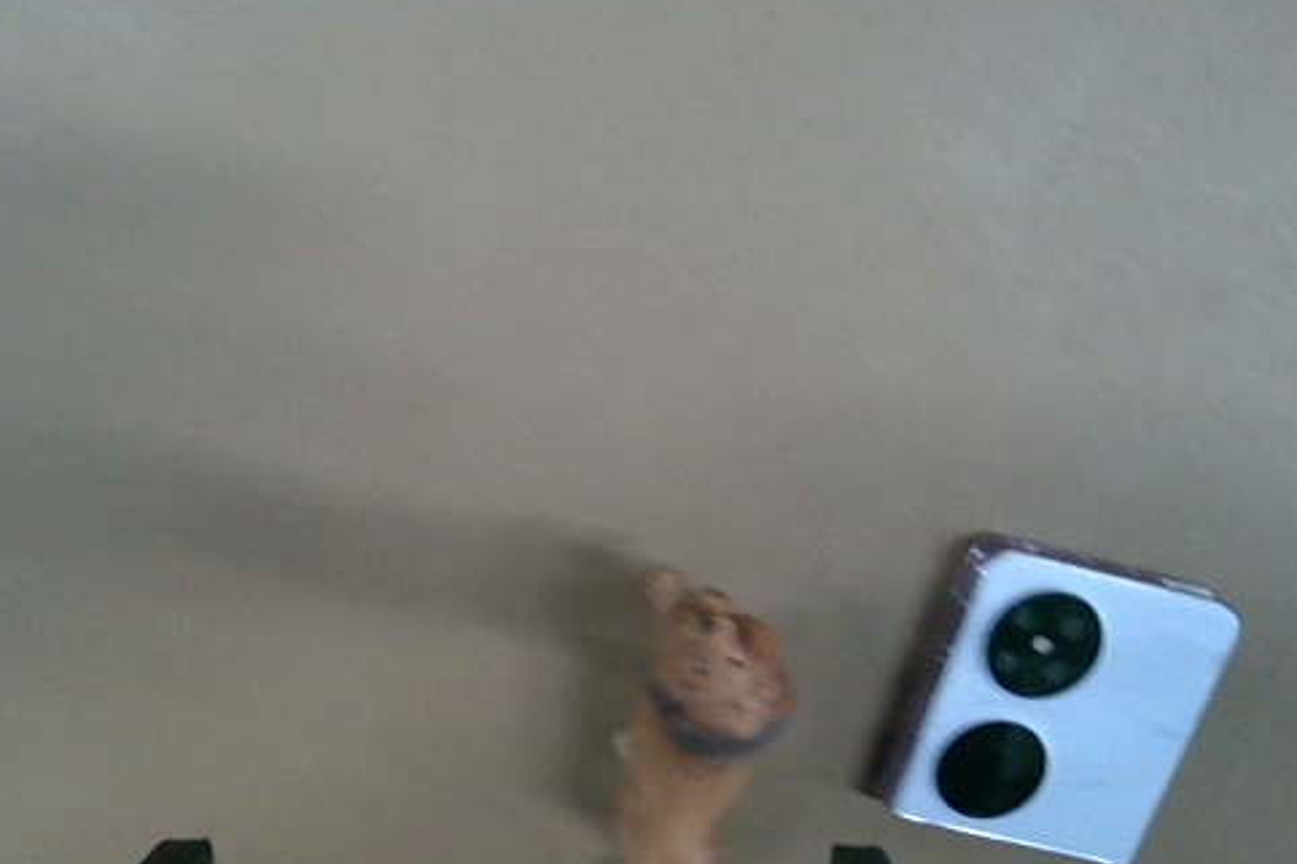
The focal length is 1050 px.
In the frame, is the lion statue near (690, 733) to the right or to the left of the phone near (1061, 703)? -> Left
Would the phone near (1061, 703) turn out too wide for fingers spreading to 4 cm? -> Yes
